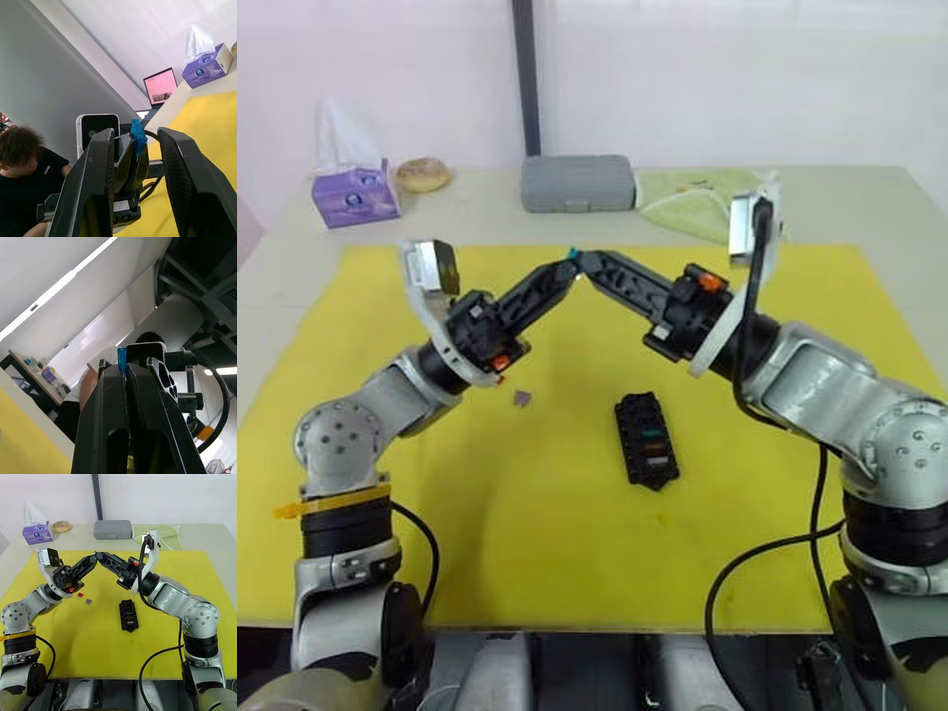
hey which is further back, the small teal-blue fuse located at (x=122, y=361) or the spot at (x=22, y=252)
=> the spot at (x=22, y=252)
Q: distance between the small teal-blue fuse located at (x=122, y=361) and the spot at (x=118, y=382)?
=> about 2.3cm
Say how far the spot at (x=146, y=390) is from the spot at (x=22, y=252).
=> about 109.0cm
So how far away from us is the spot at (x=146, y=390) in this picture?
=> about 7.1cm
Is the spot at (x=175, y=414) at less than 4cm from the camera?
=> no
